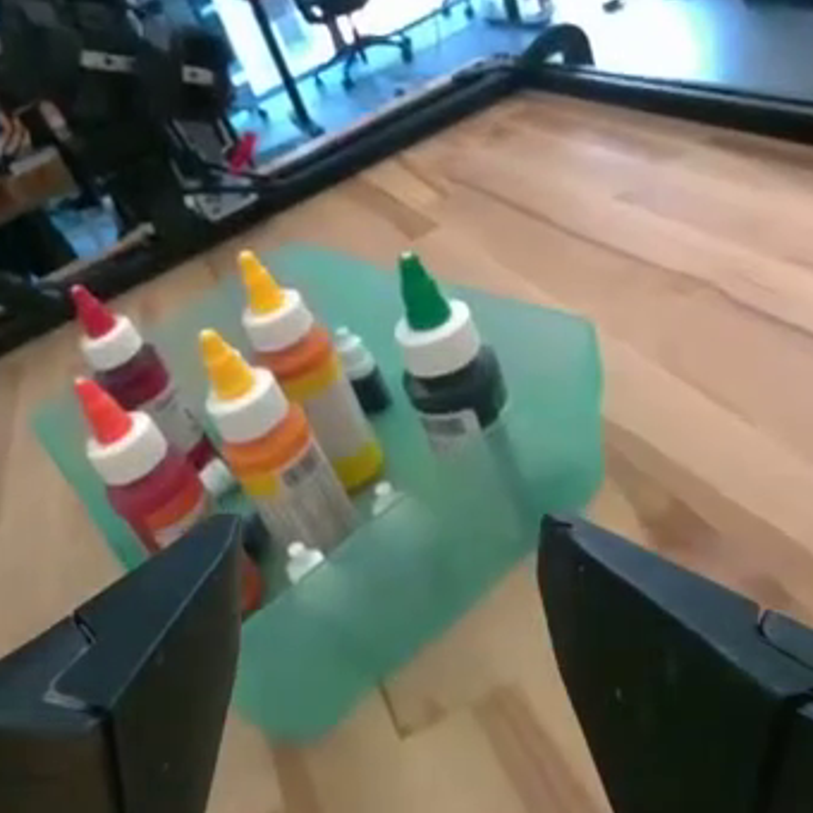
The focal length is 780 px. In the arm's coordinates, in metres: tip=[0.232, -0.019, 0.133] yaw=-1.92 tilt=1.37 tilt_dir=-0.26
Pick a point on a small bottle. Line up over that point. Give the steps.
Small bottle: at (271, 450)
Where the gripper would land: below the picture
Gap right in the picture ≈ -0.067 m
Gap up in the picture ≈ 0.150 m
Picture right, in the arm's axes = (cos(yaw), sin(yaw)) = (cos(-1.92), sin(-1.92)) = (-0.342, -0.940)
Picture up, in the arm's axes = (-sin(yaw), cos(yaw)) = (0.940, -0.342)
Move = gap right × picture right + gap up × picture up = -0.067 × (-0.342, -0.940) + 0.150 × (0.940, -0.342) = (0.164, 0.012) m
New position = tip + move = (0.232, -0.019) + (0.164, 0.012) = (0.396, -0.007) m
Distance to move = √(0.164² + 0.012²) = 0.164 m
Lined up already (within 0.02 m)? 0.164 ≥ 0.02, so no
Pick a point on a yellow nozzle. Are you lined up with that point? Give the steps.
Yellow nozzle: at (228, 369)
Where the gripper would land: below the picture
Gap right in the picture ≈ -0.069 m
Gap up in the picture ≈ 0.161 m
Picture right, in the arm's axes = (cos(yaw), sin(yaw)) = (cos(-1.92), sin(-1.92)) = (-0.342, -0.940)
Picture up, in the arm's axes = (-sin(yaw), cos(yaw)) = (0.940, -0.342)
Move = gap right × picture right + gap up × picture up = -0.069 × (-0.342, -0.940) + 0.161 × (0.940, -0.342) = (0.175, 0.010) m
New position = tip + move = (0.232, -0.019) + (0.175, 0.010) = (0.407, -0.009) m
Distance to move = √(0.175² + 0.010²) = 0.175 m
Lined up (within 0.02 m)? 0.175 ≥ 0.02, so no
